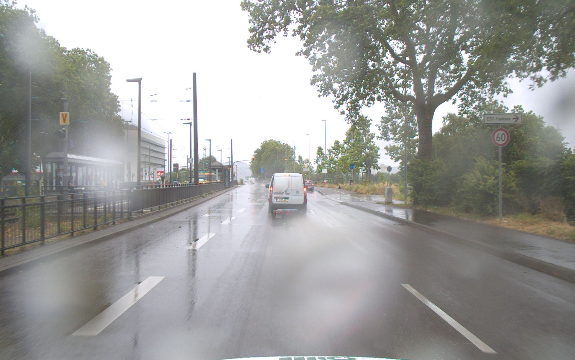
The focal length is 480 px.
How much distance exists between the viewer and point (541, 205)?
1508 centimetres

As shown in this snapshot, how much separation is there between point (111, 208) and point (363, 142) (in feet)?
148

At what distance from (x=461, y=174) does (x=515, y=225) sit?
6.00 meters

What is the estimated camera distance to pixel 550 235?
12347 millimetres

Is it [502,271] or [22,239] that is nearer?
[502,271]

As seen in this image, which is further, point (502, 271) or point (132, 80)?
point (132, 80)

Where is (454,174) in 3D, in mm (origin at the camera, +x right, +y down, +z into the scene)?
(6869, -121, 20529)

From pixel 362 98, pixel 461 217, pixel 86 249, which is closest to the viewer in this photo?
pixel 86 249

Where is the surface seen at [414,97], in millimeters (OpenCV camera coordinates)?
(6583, -4095, 26143)

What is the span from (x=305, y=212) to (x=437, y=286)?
14.0 m

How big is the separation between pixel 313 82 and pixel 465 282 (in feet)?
80.4

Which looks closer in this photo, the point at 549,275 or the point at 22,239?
the point at 549,275

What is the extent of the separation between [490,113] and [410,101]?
13.5m

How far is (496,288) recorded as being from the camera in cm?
715

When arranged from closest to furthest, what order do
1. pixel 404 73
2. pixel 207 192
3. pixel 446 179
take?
pixel 446 179
pixel 404 73
pixel 207 192

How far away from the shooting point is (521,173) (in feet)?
79.3

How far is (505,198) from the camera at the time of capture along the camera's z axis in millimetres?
17411

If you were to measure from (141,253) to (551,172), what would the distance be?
19093mm

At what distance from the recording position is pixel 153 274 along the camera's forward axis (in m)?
7.62

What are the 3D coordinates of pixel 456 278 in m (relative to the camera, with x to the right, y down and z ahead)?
(2.57, 1.52, 7.58)

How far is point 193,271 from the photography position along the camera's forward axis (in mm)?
7922

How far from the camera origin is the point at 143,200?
55.8ft

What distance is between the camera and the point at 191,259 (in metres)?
9.16
